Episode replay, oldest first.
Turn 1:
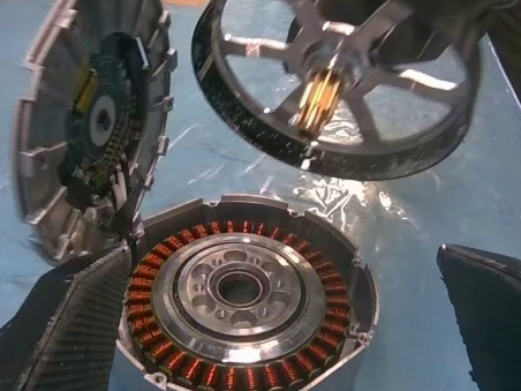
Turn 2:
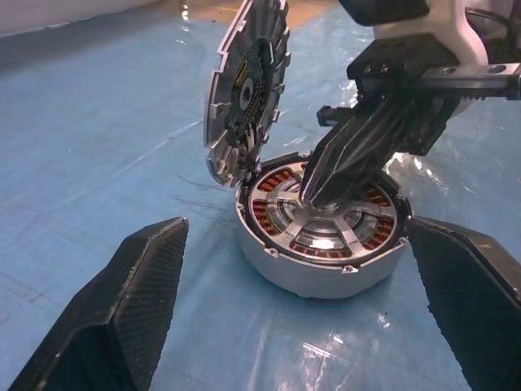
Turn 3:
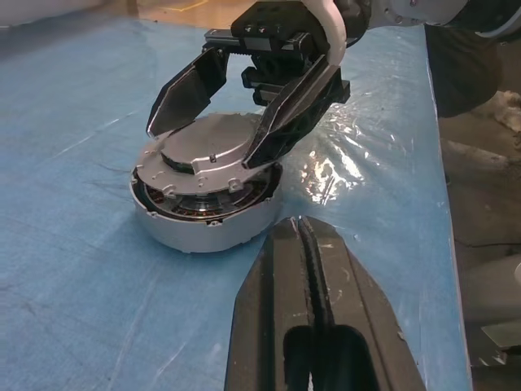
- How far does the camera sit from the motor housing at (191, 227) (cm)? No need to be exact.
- 17 centimeters
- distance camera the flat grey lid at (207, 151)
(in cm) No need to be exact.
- 17 centimeters
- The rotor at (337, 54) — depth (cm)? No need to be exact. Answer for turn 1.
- 14 centimeters
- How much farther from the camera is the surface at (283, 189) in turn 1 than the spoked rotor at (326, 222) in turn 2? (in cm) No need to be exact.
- 9 centimeters
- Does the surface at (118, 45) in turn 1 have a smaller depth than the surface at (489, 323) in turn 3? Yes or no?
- Yes
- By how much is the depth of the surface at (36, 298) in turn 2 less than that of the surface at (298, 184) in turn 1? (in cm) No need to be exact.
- 10 centimeters
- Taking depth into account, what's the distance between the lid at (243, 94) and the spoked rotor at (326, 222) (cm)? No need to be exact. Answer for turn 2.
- 8 centimeters
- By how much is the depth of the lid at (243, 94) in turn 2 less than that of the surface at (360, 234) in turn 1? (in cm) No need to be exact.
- 8 centimeters
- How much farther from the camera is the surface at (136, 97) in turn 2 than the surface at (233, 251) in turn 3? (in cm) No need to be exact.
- 14 centimeters
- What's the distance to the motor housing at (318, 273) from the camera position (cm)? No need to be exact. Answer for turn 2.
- 14 centimeters
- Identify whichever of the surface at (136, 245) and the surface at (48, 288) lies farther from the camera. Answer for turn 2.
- The surface at (48, 288)
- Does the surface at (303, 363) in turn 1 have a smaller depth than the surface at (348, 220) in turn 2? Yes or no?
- Yes
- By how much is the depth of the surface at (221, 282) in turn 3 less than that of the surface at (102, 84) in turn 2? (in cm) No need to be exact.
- 18 centimeters
